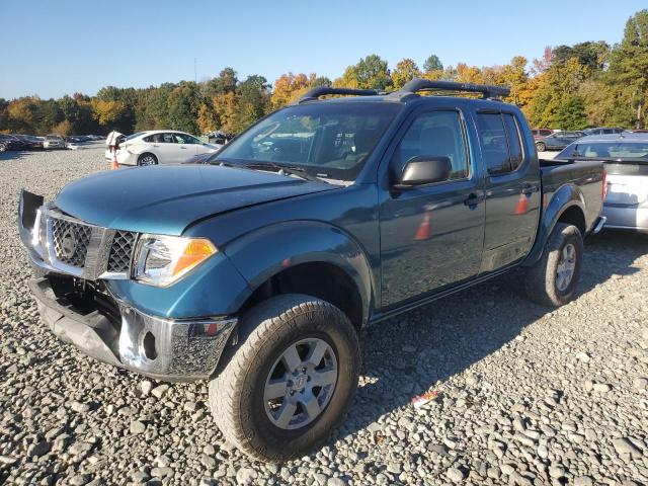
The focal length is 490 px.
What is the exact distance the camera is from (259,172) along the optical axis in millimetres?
3100

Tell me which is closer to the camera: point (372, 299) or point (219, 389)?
point (219, 389)

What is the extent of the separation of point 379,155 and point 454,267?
1.07 m

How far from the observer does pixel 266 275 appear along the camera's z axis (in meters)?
2.33

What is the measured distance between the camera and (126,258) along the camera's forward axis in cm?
229

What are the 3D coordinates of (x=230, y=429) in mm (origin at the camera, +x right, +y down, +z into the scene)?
(-444, 886, 2330)

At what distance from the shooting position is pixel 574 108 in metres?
52.0

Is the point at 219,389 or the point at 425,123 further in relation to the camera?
the point at 425,123

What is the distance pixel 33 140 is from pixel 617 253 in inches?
2039

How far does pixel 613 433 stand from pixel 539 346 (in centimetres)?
117

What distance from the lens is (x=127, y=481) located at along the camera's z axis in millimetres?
2402

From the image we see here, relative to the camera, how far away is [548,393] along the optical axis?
10.9 ft

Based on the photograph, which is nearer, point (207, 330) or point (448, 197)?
point (207, 330)

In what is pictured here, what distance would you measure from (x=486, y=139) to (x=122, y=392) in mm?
3201

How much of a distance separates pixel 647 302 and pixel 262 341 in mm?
4547

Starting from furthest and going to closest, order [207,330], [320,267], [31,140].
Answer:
[31,140], [320,267], [207,330]

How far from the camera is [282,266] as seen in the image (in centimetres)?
240

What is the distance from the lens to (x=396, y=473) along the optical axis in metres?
2.53

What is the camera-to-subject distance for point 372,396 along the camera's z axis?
324 cm

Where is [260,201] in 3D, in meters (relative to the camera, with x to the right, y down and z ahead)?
(-0.32, -0.21, 2.47)

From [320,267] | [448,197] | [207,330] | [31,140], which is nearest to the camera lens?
[207,330]

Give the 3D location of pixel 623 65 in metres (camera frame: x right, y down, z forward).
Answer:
(32.68, -19.41, 53.69)

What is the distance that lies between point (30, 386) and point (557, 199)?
14.8ft
